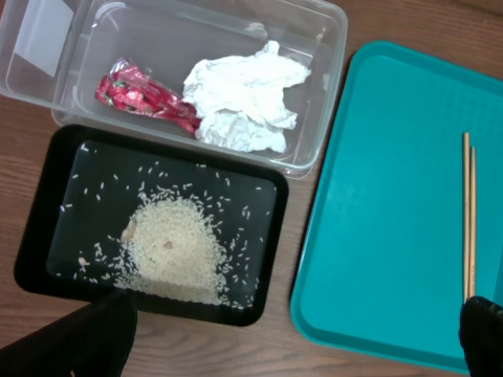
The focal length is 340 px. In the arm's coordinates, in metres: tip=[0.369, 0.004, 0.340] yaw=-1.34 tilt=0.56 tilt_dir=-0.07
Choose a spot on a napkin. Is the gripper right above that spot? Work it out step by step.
Napkin: at (244, 100)
Spot straight below the gripper: (248, 236)
Error right in the picture ≈ -0.011 m
Error up in the picture ≈ 0.165 m
Picture right, in the arm's axes = (cos(yaw), sin(yaw)) = (cos(-1.34), sin(-1.34)) = (0.229, -0.973)
Picture up, in the arm's axes = (-sin(yaw), cos(yaw)) = (0.973, 0.229)
Move = error right × picture right + error up × picture up = -0.011 × (0.229, -0.973) + 0.165 × (0.973, 0.229) = (0.158, 0.048) m
New position = tip + move = (0.369, 0.004) + (0.158, 0.048) = (0.527, 0.052) m
Length of the move = √(0.158² + 0.048²) = 0.165 m
Lined up (within 0.02 m)? 0.165 ≥ 0.02, so no
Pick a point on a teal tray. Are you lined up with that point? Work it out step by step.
Teal tray: at (405, 209)
Spot straight below the gripper: (248, 236)
Error right in the picture ≈ 0.213 m
Error up in the picture ≈ 0.037 m
Picture right, in the arm's axes = (cos(yaw), sin(yaw)) = (cos(-1.34), sin(-1.34)) = (0.229, -0.973)
Picture up, in the arm's axes = (-sin(yaw), cos(yaw)) = (0.973, 0.229)
Move = error right × picture right + error up × picture up = 0.213 × (0.229, -0.973) + 0.037 × (0.973, 0.229) = (0.085, -0.199) m
New position = tip + move = (0.369, 0.004) + (0.085, -0.199) = (0.454, -0.195) m
Length of the move = √(0.085² + (-0.199)²) = 0.216 m
Lined up (within 0.02 m)? 0.216 ≥ 0.02, so no
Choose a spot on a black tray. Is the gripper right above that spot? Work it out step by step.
Black tray: at (47, 230)
Spot straight below the gripper: (248, 236)
Error right in the picture ≈ -0.232 m
Error up in the picture ≈ 0.006 m
Picture right, in the arm's axes = (cos(yaw), sin(yaw)) = (cos(-1.34), sin(-1.34)) = (0.229, -0.973)
Picture up, in the arm's axes = (-sin(yaw), cos(yaw)) = (0.973, 0.229)
Move = error right × picture right + error up × picture up = -0.232 × (0.229, -0.973) + 0.006 × (0.973, 0.229) = (-0.047, 0.227) m
New position = tip + move = (0.369, 0.004) + (-0.047, 0.227) = (0.322, 0.231) m
Length of the move = √((-0.047)² + 0.227²) = 0.232 m
Lined up (within 0.02 m)? 0.232 ≥ 0.02, so no
